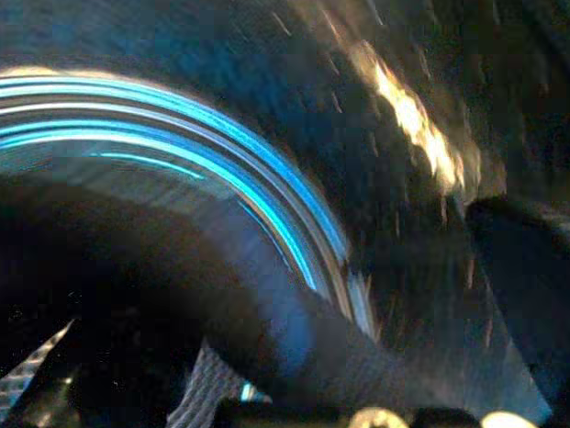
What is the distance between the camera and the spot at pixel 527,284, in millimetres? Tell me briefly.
From the lens, the spot at pixel 527,284 is about 77 mm away.
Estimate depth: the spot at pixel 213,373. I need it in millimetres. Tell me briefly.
The spot at pixel 213,373 has a depth from the camera of 134 mm.
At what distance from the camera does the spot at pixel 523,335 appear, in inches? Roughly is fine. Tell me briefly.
Seen from the camera, the spot at pixel 523,335 lies at a depth of 3 in.
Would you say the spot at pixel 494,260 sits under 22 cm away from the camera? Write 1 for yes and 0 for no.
1
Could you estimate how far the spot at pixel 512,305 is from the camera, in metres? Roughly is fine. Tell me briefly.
Looking through the camera, the spot at pixel 512,305 is about 0.08 m away.
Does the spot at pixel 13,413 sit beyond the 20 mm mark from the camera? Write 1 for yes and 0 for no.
1
